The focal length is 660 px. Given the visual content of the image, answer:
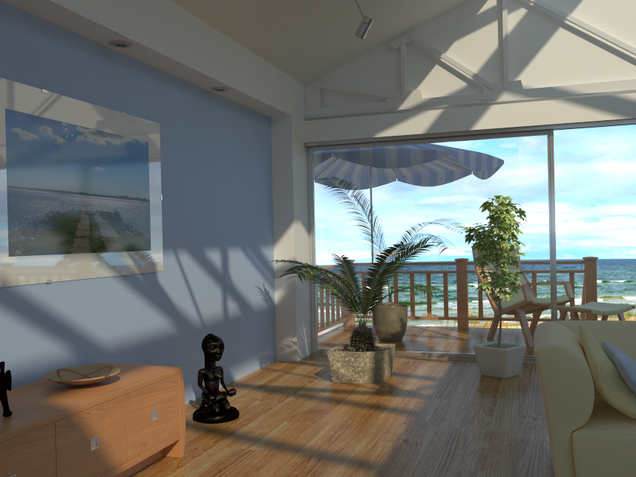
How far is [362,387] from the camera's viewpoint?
15.8 feet

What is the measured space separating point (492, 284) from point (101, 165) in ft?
9.95

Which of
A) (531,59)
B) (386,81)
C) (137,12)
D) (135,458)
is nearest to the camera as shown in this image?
(135,458)

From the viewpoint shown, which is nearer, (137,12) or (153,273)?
(137,12)

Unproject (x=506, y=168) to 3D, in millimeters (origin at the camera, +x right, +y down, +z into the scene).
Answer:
(1628, -603, 5707)

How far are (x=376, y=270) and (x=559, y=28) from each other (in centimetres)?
264

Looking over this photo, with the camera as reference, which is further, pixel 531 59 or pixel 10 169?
pixel 531 59

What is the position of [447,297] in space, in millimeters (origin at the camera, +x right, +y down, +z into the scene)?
(1157, 523, 5872)

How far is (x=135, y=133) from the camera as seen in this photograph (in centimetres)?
391

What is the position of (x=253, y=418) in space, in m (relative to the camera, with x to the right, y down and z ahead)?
(-0.40, 1.11, 4.04)

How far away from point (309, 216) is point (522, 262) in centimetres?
197

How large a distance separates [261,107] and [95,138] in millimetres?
2155

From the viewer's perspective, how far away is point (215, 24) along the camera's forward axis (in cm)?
445

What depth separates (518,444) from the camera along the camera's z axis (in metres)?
3.43

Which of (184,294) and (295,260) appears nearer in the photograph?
(184,294)

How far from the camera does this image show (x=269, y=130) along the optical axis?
5917 mm

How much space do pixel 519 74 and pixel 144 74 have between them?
128 inches

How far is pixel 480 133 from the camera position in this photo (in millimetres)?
5751

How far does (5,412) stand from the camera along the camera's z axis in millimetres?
2426

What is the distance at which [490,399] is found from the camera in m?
4.38

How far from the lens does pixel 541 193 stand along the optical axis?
5.62 metres

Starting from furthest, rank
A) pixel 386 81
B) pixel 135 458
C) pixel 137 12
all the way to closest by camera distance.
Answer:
pixel 386 81 → pixel 137 12 → pixel 135 458

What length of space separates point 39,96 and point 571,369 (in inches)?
106
